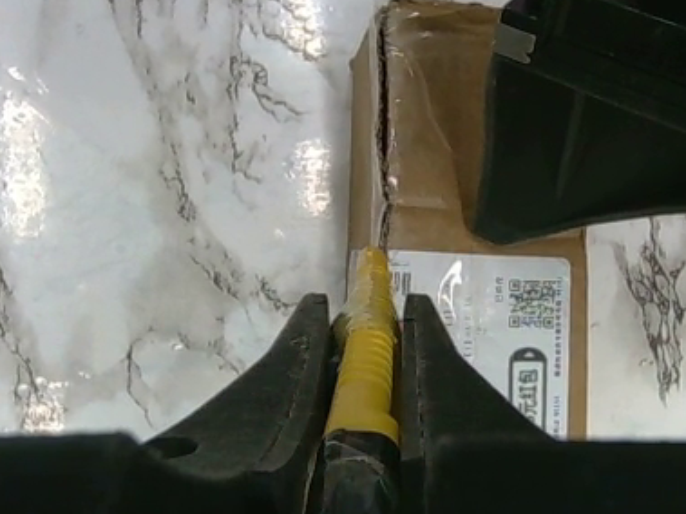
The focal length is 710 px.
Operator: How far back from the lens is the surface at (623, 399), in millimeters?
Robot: 314 millimeters
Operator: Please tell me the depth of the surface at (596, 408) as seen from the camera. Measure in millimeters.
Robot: 312 millimeters
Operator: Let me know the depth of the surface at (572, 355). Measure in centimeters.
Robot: 23.4 centimeters
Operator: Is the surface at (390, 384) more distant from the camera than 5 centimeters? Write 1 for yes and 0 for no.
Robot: 1
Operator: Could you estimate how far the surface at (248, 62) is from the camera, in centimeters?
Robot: 29.1 centimeters
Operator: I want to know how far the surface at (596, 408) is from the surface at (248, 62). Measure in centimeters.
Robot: 21.2 centimeters
